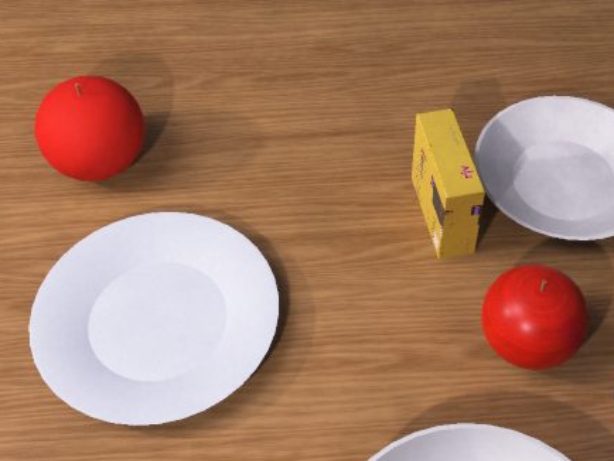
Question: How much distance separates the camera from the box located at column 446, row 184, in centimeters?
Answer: about 66.7 cm

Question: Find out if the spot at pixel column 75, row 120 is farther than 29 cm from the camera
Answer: yep

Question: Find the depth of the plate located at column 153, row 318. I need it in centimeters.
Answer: about 69.7 cm

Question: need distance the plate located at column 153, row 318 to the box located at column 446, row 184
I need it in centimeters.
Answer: about 22.7 cm

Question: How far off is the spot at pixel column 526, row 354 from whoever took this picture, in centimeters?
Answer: about 62.6 cm

